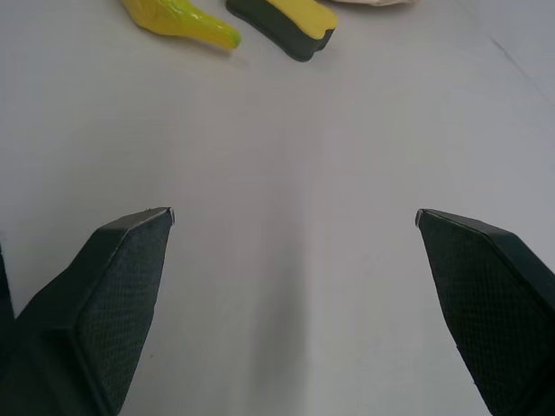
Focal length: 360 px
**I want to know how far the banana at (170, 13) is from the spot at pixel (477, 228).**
roughly 18.8cm

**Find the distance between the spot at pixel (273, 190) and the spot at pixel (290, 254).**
roughly 3.6cm

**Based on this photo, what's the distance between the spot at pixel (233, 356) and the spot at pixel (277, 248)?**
roughly 5.3cm

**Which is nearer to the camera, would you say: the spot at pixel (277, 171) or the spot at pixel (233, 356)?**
the spot at pixel (233, 356)

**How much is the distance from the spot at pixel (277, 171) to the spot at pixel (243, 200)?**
roughly 2.9cm

